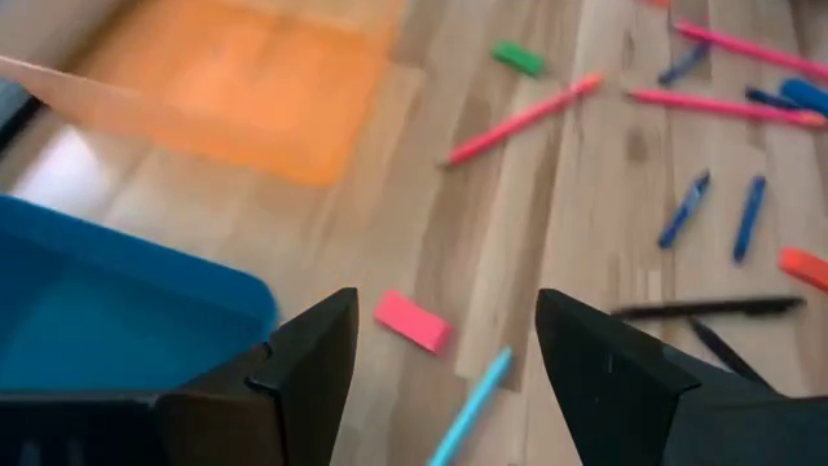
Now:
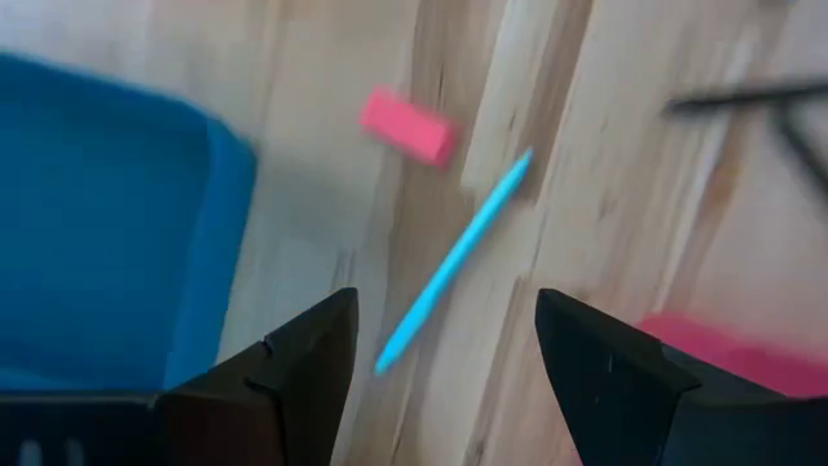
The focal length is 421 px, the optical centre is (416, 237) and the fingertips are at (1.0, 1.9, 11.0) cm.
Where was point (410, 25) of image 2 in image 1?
[417, 251]
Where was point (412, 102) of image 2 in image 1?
[416, 305]
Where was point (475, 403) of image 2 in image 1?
out of view
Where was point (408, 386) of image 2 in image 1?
out of view
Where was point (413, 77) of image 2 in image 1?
[418, 285]
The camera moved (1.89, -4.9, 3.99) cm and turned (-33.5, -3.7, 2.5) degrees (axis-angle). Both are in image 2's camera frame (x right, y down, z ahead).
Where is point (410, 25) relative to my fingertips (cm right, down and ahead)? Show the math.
Match in image 1: (417, 251)
Lens distortion: small
With the camera's turn undone = (417, 251) rotated by (33.5, 3.7, -2.5) degrees = (442, -23)
Parallax in y = -23 - 25 = -48 px
Pixels from centre = -23 - 237 = -260 px
Depth = (focal length · move down - pixels from centre · move ahead) / parallax = (421 · (-4.9) - (-260) · 3.99) / (-48) = (-2062.9 - (-1037.4)) / (-48) = -1025.5 / (-48) = 21.4 cm
Right of the camera = (x - centre x) · depth / focal length = (410 - 416) · 21.4 / 421 = -0.3 cm
Down from the camera = (y - centre y) · depth / focal length = (25 - 237) · 21.4 / 421 = -10.8 cm
From the fingertips = (right, down, depth) - fingertips = (-0.3, -10.8, 21.4) - (1.0, 1.9, 11.0) = (-1.3, -12.7, 10.4) cm
Would the fingertips close on that exact spot? no
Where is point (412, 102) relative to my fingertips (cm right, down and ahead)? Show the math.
Match in image 1: (416, 305)
Lens distortion: small
With the camera's turn undone = (416, 305) rotated by (33.5, 3.7, -2.5) degrees = (443, 46)
Parallax in y = 46 - 102 = -56 px
Pixels from centre = 46 - 237 = -191 px
Depth = (focal length · move down - pixels from centre · move ahead) / parallax = (421 · (-4.9) - (-191) · 3.99) / (-56) = (-2062.9 - (-762.09)) / (-56) = -1300.81 / (-56) = 23.2 cm
Right of the camera = (x - centre x) · depth / focal length = (412 - 416) · 23.2 / 421 = -0.2 cm
Down from the camera = (y - centre y) · depth / focal length = (102 - 237) · 23.2 / 421 = -7.4 cm
From the fingertips = (right, down, depth) - fingertips = (-0.2, -7.4, 23.2) - (1.0, 1.9, 11.0) = (-1.2, -9.3, 12.2) cm
Would the fingertips close on that exact spot? no
